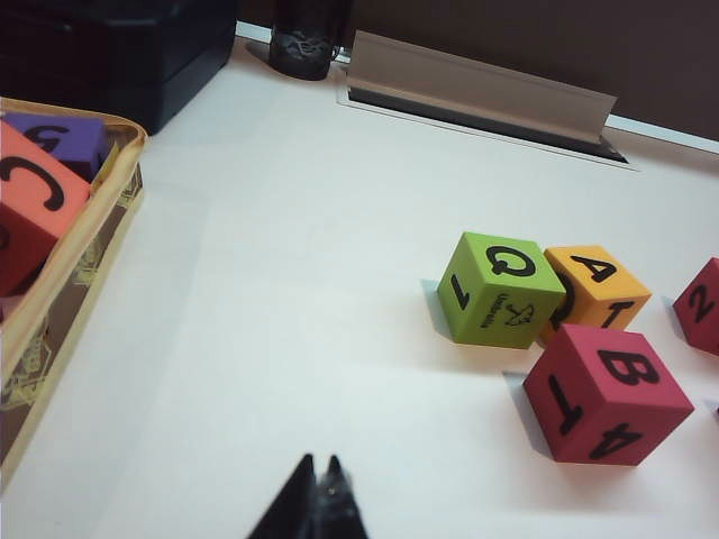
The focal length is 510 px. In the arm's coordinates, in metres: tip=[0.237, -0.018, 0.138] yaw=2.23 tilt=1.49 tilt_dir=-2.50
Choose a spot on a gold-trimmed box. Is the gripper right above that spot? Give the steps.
Gold-trimmed box: at (67, 292)
Where the gripper would land: below the picture
Error right in the picture ≈ -0.115 m
Error up in the picture ≈ 0.129 m
Picture right, in the arm's axes = (cos(yaw), sin(yaw)) = (cos(2.23), sin(2.23)) = (-0.612, 0.790)
Picture up, in the arm's axes = (-sin(yaw), cos(yaw)) = (-0.790, -0.612)
Move = error right · picture right + error up · picture up = -0.115 · (-0.612, 0.790) + 0.129 · (-0.790, -0.612) = (-0.032, -0.170) m
New position = tip + move = (0.237, -0.018) + (-0.032, -0.170) = (0.205, -0.188) m
Length of the move = √((-0.032)² + (-0.170)²) = 0.173 m
Lined up (within 0.02 m)? 0.173 ≥ 0.02, so no
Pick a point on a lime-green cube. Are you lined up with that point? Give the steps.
Lime-green cube: at (500, 288)
Where the gripper would land: below the picture
Error right in the picture ≈ 0.097 m
Error up in the picture ≈ 0.176 m
Picture right, in the arm's axes = (cos(yaw), sin(yaw)) = (cos(2.23), sin(2.23)) = (-0.612, 0.790)
Picture up, in the arm's axes = (-sin(yaw), cos(yaw)) = (-0.790, -0.612)
Move = error right · picture right + error up · picture up = 0.097 · (-0.612, 0.790) + 0.176 · (-0.790, -0.612) = (-0.198, -0.031) m
New position = tip + move = (0.237, -0.018) + (-0.198, -0.031) = (0.039, -0.049) m
Length of the move = √((-0.198)² + (-0.031)²) = 0.200 m
Lined up (within 0.02 m)? 0.200 ≥ 0.02, so no
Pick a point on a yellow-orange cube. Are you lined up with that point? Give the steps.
Yellow-orange cube: at (595, 290)
Where the gripper would land: below the picture
Error right in the picture ≈ 0.159 m
Error up in the picture ≈ 0.191 m
Picture right, in the arm's axes = (cos(yaw), sin(yaw)) = (cos(2.23), sin(2.23)) = (-0.612, 0.790)
Picture up, in the arm's axes = (-sin(yaw), cos(yaw)) = (-0.790, -0.612)
Move = error right · picture right + error up · picture up = 0.159 · (-0.612, 0.790) + 0.191 · (-0.790, -0.612) = (-0.248, 0.009) m
New position = tip + move = (0.237, -0.018) + (-0.248, 0.009) = (-0.011, -0.009) m
Length of the move = √((-0.248)² + 0.009²) = 0.248 m
Lined up (within 0.02 m)? 0.248 ≥ 0.02, so no
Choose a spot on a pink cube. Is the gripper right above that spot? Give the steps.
Pink cube: at (607, 393)
Where the gripper would land: below the picture
Error right in the picture ≈ 0.135 m
Error up in the picture ≈ 0.108 m
Picture right, in the arm's axes = (cos(yaw), sin(yaw)) = (cos(2.23), sin(2.23)) = (-0.612, 0.790)
Picture up, in the arm's axes = (-sin(yaw), cos(yaw)) = (-0.790, -0.612)
Move = error right · picture right + error up · picture up = 0.135 · (-0.612, 0.790) + 0.108 · (-0.790, -0.612) = (-0.168, 0.041) m
New position = tip + move = (0.237, -0.018) + (-0.168, 0.041) = (0.069, 0.023) m
Length of the move = √((-0.168)² + 0.041²) = 0.173 m
Lined up (within 0.02 m)? 0.173 ≥ 0.02, so no
